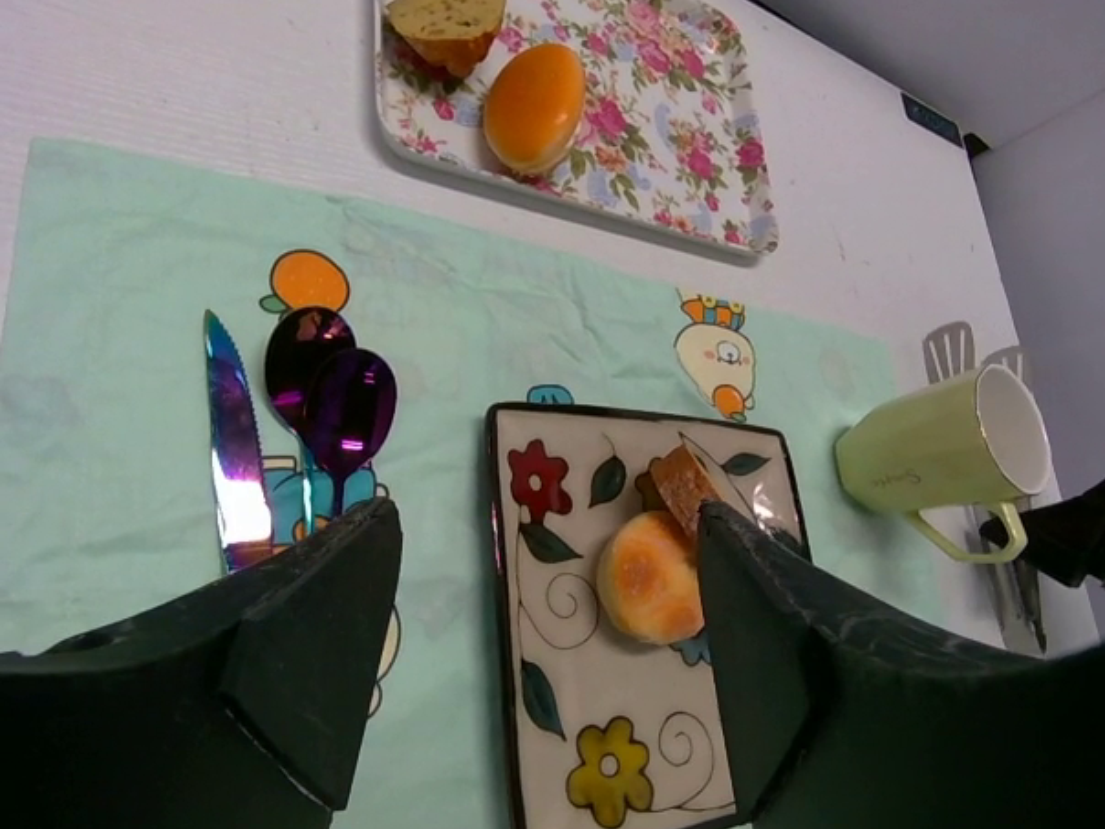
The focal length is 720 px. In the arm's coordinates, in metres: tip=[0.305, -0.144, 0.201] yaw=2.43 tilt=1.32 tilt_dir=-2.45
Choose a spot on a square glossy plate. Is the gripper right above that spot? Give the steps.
Square glossy plate: at (615, 734)
Where the gripper would land: (306, 616)
Offset right in the image ≈ 0.149 m
Offset up in the image ≈ -0.044 m
Image right, in the arm's axes = (cos(yaw), sin(yaw)) = (cos(2.43), sin(2.43)) = (-0.757, 0.653)
Image up, in the arm's axes = (-sin(yaw), cos(yaw)) = (-0.653, -0.757)
Move = offset right · image right + offset up · image up = 0.149 · (-0.757, 0.653) + (-0.044) · (-0.653, -0.757) = (-0.084, 0.131) m
New position = tip + move = (0.305, -0.144) + (-0.084, 0.131) = (0.221, -0.013) m
Distance to move = √((-0.084)² + 0.131²) = 0.156 m
Lined up (within 0.02 m)? 0.156 ≥ 0.02, so no
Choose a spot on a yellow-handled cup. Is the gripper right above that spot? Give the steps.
Yellow-handled cup: at (961, 441)
Where the gripper would land: (306, 616)
Offset right in the image ≈ 0.330 m
Offset up in the image ≈ 0.115 m
Image right, in the arm's axes = (cos(yaw), sin(yaw)) = (cos(2.43), sin(2.43)) = (-0.757, 0.653)
Image up, in the arm's axes = (-sin(yaw), cos(yaw)) = (-0.653, -0.757)
Move = offset right · image right + offset up · image up = 0.330 · (-0.757, 0.653) + 0.115 · (-0.653, -0.757) = (-0.325, 0.128) m
New position = tip + move = (0.305, -0.144) + (-0.325, 0.128) = (-0.020, -0.016) m
Distance to move = √((-0.325)² + 0.128²) = 0.349 m
Lined up (within 0.02 m)? 0.349 ≥ 0.02, so no
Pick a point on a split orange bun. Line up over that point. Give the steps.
Split orange bun: at (535, 103)
Where the gripper would land: (306, 616)
Offset right in the image ≈ 0.065 m
Offset up in the image ≈ 0.265 m
Image right, in the arm's axes = (cos(yaw), sin(yaw)) = (cos(2.43), sin(2.43)) = (-0.757, 0.653)
Image up, in the arm's axes = (-sin(yaw), cos(yaw)) = (-0.653, -0.757)
Move = offset right · image right + offset up · image up = 0.065 · (-0.757, 0.653) + 0.265 · (-0.653, -0.757) = (-0.222, -0.158) m
New position = tip + move = (0.305, -0.144) + (-0.222, -0.158) = (0.083, -0.302) m
Distance to move = √((-0.222)² + (-0.158)²) = 0.272 m
Lined up already (within 0.02 m)? 0.272 ≥ 0.02, so no
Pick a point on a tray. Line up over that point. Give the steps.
Tray: at (668, 152)
Where the gripper would land: (306, 616)
Offset right in the image ≈ 0.193 m
Offset up in the image ≈ 0.327 m
Image right, in the arm's axes = (cos(yaw), sin(yaw)) = (cos(2.43), sin(2.43)) = (-0.757, 0.653)
Image up, in the arm's axes = (-sin(yaw), cos(yaw)) = (-0.653, -0.757)
Move = offset right · image right + offset up · image up = 0.193 · (-0.757, 0.653) + 0.327 · (-0.653, -0.757) = (-0.360, -0.122) m
New position = tip + move = (0.305, -0.144) + (-0.360, -0.122) = (-0.055, -0.266) m
Distance to move = √((-0.360)² + (-0.122)²) = 0.380 m
Lined up already (within 0.02 m)? 0.380 ≥ 0.02, so no
